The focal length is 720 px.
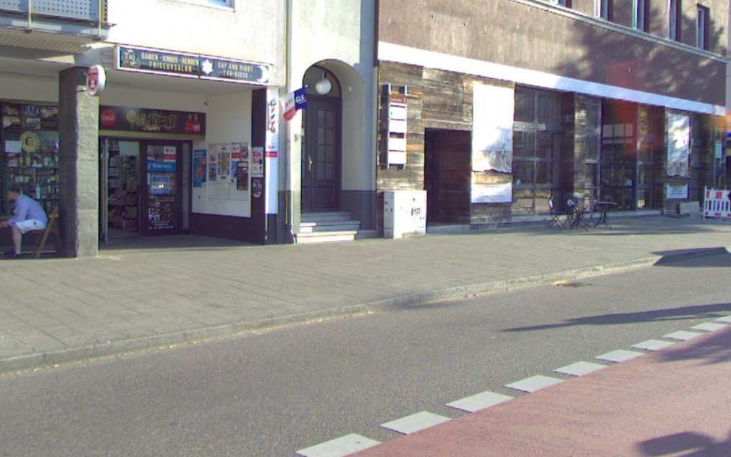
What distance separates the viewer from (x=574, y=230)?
1888 cm

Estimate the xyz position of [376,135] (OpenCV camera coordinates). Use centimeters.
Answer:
(23, -207, 1643)

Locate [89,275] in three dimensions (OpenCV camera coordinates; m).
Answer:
(-3.88, 0.64, 9.82)

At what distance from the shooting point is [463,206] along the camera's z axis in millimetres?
19105

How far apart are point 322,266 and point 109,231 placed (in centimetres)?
729

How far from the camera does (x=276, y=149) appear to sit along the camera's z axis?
14.6 meters

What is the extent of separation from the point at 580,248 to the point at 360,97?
223 inches

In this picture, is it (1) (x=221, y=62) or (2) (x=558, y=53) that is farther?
(2) (x=558, y=53)

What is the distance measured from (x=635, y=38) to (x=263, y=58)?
15767 millimetres

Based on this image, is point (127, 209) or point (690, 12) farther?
point (690, 12)

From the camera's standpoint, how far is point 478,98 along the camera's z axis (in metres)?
18.8

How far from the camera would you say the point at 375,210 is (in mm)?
16554

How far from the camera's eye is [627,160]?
86.5 ft

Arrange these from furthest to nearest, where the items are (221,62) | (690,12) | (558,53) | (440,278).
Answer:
(690,12) > (558,53) > (221,62) > (440,278)

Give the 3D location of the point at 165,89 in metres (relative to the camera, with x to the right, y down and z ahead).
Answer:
(-4.37, -2.91, 15.22)

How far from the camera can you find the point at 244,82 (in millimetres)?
14120

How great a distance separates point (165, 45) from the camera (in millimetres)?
12402

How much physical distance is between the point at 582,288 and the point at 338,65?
7949mm

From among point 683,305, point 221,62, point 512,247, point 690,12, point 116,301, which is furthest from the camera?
point 690,12

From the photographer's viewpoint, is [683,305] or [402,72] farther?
[402,72]

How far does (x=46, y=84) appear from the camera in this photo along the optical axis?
44.2 ft

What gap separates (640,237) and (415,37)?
7.05 metres

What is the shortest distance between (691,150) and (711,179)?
2570 mm
